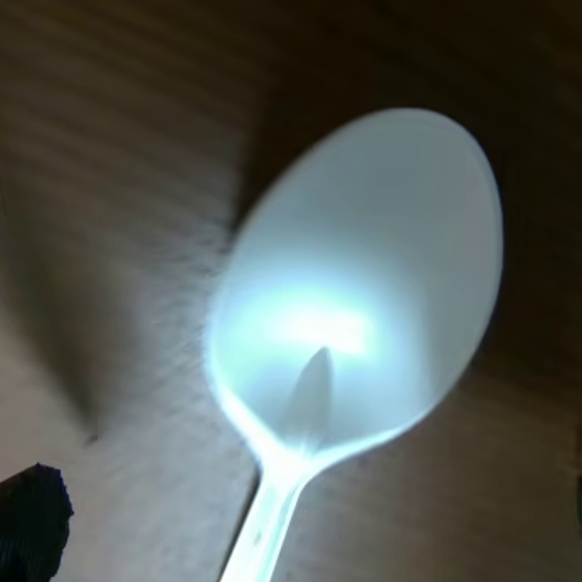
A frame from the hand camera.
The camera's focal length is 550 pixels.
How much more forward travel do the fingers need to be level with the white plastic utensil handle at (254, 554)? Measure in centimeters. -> 1.4 cm
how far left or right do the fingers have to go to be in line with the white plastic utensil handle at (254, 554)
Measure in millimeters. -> 13 mm to the left
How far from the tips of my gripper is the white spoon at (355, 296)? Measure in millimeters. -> 38 mm
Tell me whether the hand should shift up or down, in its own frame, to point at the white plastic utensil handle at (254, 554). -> down
